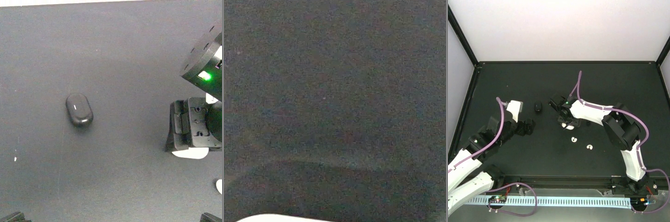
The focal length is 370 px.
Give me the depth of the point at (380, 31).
100 mm.

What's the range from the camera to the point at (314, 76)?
103 mm.

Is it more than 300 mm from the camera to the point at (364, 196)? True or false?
False.

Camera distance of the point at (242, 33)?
101 mm.

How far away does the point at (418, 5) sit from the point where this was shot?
99 mm.

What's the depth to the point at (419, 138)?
107 mm.

